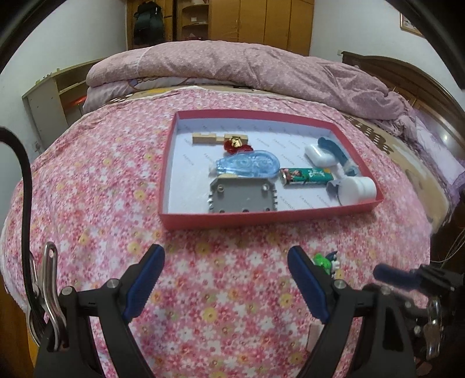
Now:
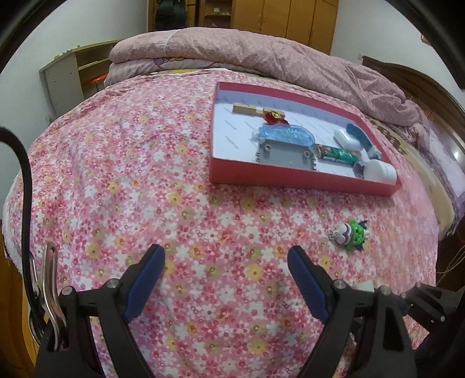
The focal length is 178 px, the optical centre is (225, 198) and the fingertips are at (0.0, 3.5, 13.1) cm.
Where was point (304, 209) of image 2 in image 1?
[263, 248]
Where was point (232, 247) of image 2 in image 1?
[188, 293]
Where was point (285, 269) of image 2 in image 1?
[240, 311]
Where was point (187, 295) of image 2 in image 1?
[152, 335]
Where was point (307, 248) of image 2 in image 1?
[265, 288]
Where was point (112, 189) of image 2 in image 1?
[82, 241]
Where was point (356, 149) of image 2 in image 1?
[330, 164]
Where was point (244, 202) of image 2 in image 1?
[199, 248]
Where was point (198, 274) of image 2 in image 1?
[160, 317]
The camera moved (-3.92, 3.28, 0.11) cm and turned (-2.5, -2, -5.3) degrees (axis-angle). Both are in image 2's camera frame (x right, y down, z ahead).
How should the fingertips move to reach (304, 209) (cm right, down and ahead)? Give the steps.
In image 1: (263, 248)
Lens distortion: too large to triangulate
Estimated depth ≈ 16.0 cm
Right of the camera ≈ 7.7 cm
Down from the camera ≈ 1.1 cm
Offset = (right, down, depth) − fingertips = (7.7, 1.1, 16.0) − (0.0, 3.5, 13.1) = (7.7, -2.4, 2.9) cm
If I closed now, would that point be between the fingertips? no
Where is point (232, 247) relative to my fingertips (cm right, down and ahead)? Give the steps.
In image 1: (188, 293)
Lens distortion: too large to triangulate
Estimated depth ≈ 13.6 cm
Right of the camera ≈ 0.6 cm
Down from the camera ≈ 3.9 cm
Offset = (right, down, depth) − fingertips = (0.6, 3.9, 13.6) − (0.0, 3.5, 13.1) = (0.6, 0.4, 0.5) cm
If I closed now, would that point be between the fingertips? yes
